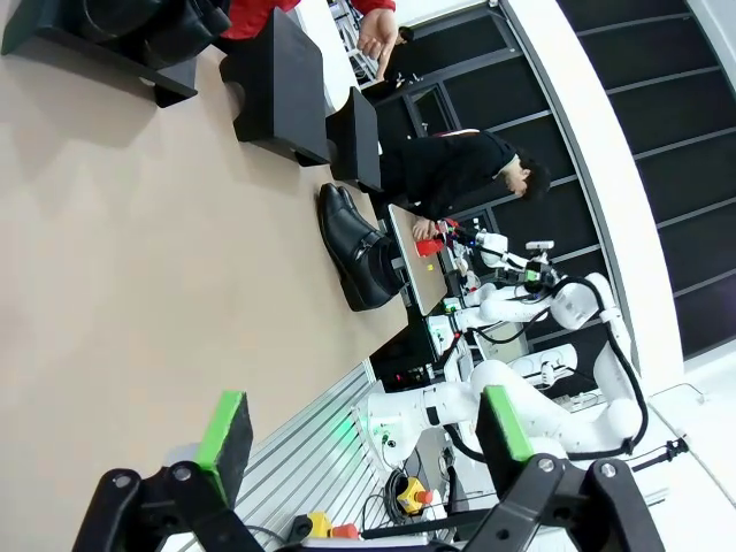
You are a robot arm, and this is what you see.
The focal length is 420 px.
Please report the distance between the lens and the point at (418, 23). Measure in m. Answer: 4.37 metres
What's the depth to the point at (488, 67)? Measure in m. Answer: 4.28 metres
What's the camera depth reading for the point at (431, 36)? Measure in m. Answer: 4.48 metres
Is distance camera to the point at (534, 119) smaller than 2.3 metres? Write 1 for yes and 0 for no. Answer: 0
